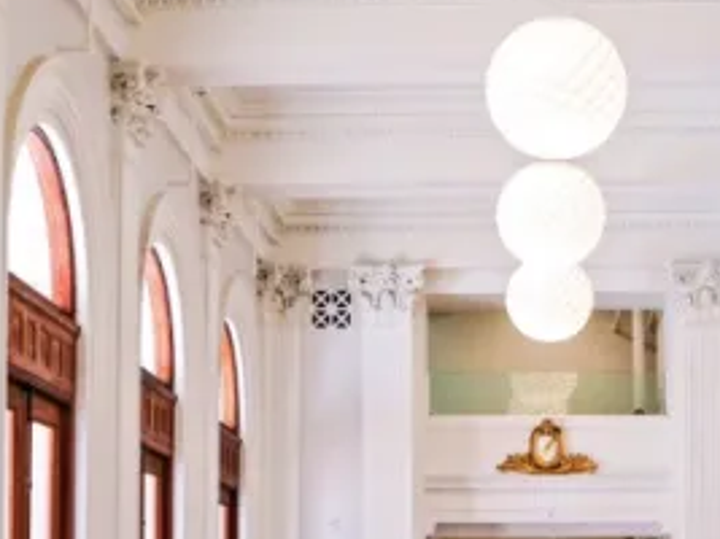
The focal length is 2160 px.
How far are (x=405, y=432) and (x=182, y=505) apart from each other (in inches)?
197

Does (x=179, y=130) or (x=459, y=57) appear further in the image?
(x=179, y=130)

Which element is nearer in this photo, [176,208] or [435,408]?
[176,208]

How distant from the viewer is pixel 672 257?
21.0 metres

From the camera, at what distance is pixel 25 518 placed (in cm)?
1195

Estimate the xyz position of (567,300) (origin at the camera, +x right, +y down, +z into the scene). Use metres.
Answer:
(1.37, 0.20, 14.25)

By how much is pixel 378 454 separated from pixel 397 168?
13.1 feet

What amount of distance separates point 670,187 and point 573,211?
20.1 ft

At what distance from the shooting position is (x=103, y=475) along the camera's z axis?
1342 centimetres

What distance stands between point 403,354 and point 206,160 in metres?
4.28

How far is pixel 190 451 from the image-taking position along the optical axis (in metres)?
16.8

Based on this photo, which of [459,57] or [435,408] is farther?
[435,408]

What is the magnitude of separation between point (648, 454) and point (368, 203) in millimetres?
3800

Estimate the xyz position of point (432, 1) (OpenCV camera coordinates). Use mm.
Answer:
(464, -1691, 13776)

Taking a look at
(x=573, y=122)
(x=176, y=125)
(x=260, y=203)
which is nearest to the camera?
(x=573, y=122)

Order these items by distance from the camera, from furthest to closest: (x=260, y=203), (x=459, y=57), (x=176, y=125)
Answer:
(x=260, y=203), (x=176, y=125), (x=459, y=57)

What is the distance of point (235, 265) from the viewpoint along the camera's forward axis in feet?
64.1

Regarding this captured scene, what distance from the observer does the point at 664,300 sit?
2176cm

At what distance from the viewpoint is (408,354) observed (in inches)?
834

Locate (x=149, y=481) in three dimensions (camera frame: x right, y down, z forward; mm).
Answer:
(-1520, 1540, 15885)

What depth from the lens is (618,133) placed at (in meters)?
17.7

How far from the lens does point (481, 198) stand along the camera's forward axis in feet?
66.6

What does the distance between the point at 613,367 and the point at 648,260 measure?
2511 mm
